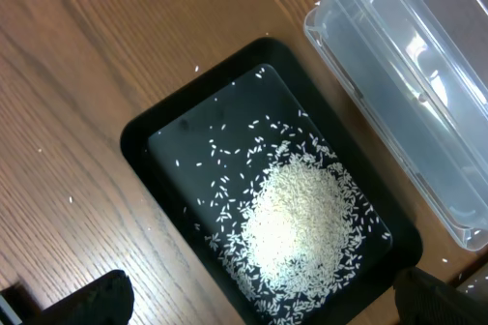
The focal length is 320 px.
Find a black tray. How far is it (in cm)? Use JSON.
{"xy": [281, 95], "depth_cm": 34.0}
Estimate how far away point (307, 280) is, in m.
0.331
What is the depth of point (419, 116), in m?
0.281
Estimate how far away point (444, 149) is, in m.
0.281
